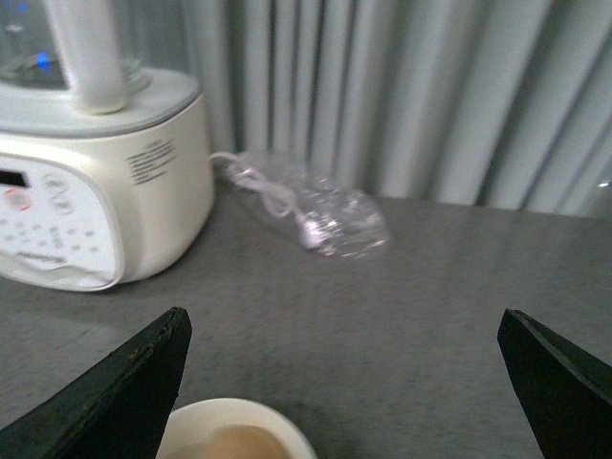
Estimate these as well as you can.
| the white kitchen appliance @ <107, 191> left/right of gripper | Left. |
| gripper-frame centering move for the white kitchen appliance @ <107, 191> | Left by 163 millimeters and down by 49 millimeters. |
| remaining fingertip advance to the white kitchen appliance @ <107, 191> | 195 millimeters. |
